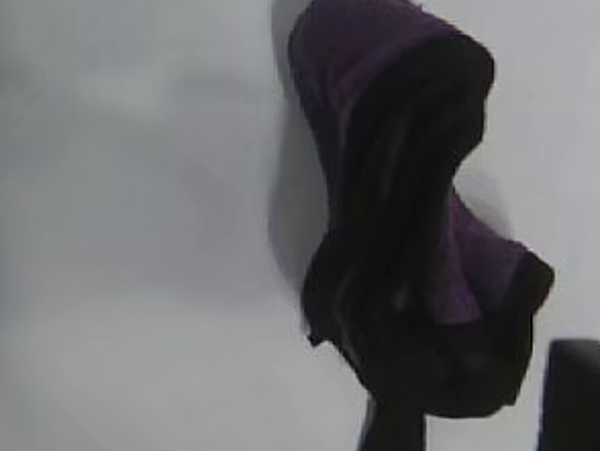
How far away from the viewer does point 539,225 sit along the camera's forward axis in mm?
260

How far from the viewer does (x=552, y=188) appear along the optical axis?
259mm

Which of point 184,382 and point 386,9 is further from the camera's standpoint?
point 184,382

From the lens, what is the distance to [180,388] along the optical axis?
0.278m

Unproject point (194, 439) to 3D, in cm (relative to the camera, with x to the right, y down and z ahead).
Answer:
(-2.8, 5.6, 27.9)

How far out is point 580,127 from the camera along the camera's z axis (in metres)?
0.256

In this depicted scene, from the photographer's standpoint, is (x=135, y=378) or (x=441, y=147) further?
(x=135, y=378)

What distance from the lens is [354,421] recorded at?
272 mm

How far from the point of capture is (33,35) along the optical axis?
0.888ft

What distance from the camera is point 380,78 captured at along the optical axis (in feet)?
0.724

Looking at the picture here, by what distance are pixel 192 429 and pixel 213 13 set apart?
0.358ft

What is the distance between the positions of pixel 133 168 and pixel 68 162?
18 millimetres

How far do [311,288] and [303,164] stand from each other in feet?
0.103

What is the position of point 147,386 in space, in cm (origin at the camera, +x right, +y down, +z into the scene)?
(-4.0, 4.3, 27.9)

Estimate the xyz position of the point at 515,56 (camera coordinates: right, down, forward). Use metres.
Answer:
(0.051, -0.041, 0.255)

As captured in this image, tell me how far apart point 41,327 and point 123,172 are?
0.049 metres

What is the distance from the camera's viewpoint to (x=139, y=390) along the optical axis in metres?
0.279

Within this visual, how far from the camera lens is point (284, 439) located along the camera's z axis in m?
0.276

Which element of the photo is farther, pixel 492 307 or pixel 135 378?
pixel 135 378

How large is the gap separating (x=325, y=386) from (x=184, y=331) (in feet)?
0.127

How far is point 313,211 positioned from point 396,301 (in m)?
0.045
